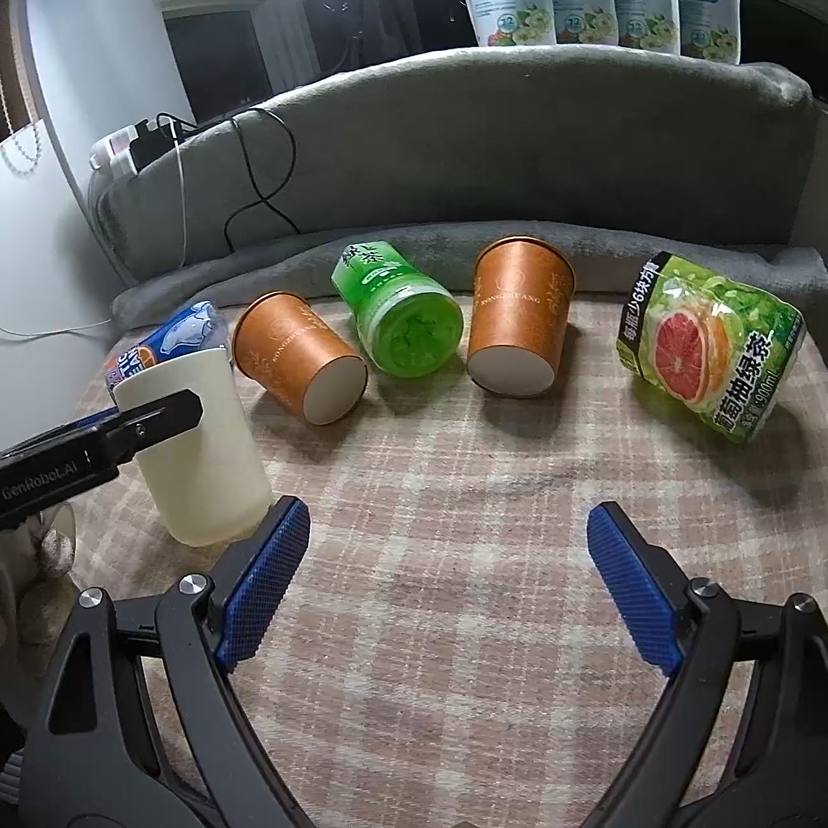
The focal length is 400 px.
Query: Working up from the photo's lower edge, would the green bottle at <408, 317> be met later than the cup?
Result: yes
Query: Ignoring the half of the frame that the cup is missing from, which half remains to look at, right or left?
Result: left
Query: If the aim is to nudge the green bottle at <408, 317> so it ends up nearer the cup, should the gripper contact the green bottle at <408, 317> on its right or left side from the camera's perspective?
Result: right
